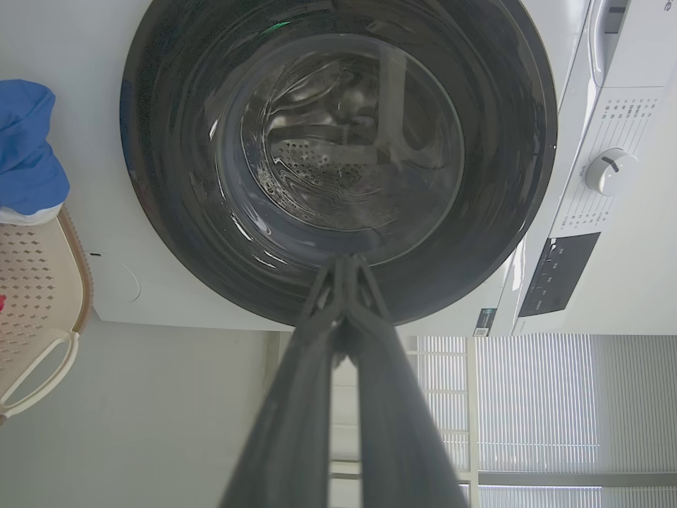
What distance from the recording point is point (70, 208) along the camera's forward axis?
50.7 cm

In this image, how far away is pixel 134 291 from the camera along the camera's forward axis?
1.959 ft

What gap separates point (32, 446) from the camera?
0.552 m

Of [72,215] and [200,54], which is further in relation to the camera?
[72,215]

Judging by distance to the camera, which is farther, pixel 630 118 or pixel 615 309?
pixel 615 309

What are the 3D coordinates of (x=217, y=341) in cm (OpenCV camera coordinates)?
(-43.2, 31.0, 125.5)

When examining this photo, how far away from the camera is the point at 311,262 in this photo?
1.751ft

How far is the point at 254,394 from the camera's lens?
166.6 centimetres

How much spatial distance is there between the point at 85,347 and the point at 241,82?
57.9cm

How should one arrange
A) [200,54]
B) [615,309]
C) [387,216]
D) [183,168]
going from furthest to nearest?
[615,309], [387,216], [183,168], [200,54]

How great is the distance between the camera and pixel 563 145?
0.410 m

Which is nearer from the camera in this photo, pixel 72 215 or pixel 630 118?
pixel 630 118

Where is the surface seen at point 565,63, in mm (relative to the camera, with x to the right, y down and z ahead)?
(246, -208, 357)

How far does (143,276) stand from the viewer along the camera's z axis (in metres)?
0.575

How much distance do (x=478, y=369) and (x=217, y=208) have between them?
184.9 cm

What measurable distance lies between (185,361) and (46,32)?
0.879 m

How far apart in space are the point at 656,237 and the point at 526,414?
1680 millimetres

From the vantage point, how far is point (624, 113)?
38.8cm

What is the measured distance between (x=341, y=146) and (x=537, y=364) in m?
1.868

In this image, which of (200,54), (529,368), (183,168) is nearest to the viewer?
(200,54)

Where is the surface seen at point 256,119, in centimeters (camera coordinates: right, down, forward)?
(-10.8, -17.6, 45.2)

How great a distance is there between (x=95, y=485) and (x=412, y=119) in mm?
889

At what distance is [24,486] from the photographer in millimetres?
533
